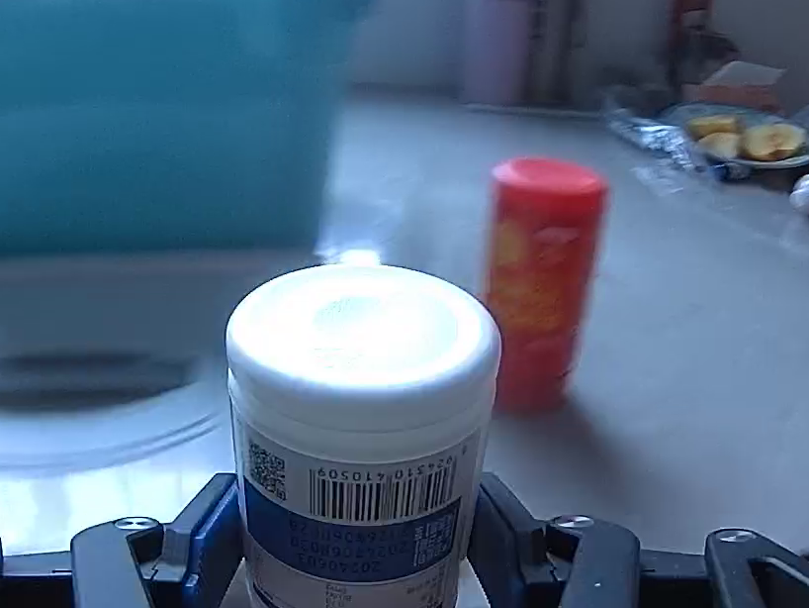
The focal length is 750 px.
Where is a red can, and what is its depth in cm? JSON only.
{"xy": [550, 206], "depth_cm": 30.3}
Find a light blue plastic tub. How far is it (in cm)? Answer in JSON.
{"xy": [83, 108], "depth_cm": 39.1}
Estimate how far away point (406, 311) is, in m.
0.122
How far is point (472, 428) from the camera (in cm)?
11.6
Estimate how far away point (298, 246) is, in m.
0.469
